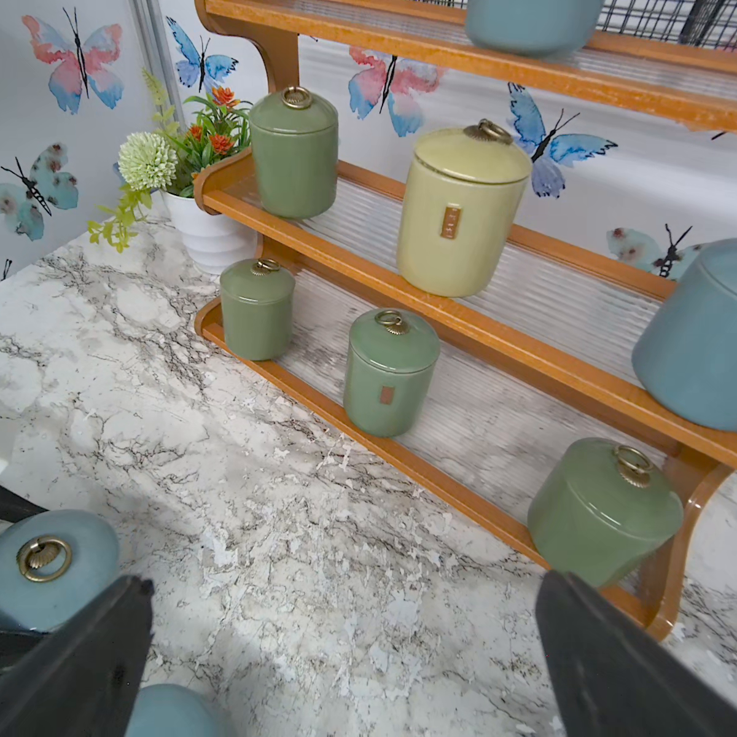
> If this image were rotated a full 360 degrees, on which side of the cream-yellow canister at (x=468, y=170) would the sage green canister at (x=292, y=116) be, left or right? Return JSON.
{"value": "left"}
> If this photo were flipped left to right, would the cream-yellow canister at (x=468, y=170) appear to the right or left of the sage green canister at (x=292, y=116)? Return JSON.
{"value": "left"}
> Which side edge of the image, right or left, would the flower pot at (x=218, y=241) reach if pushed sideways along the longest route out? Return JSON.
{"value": "right"}
